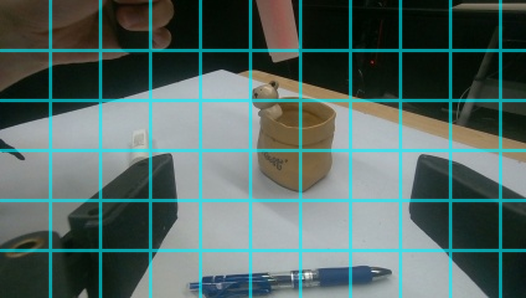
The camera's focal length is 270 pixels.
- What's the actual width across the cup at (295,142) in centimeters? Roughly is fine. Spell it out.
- Eight centimetres.
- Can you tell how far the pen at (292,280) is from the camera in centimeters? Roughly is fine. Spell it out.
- Nineteen centimetres.
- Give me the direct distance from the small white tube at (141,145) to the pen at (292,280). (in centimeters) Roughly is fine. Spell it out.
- Twenty-five centimetres.
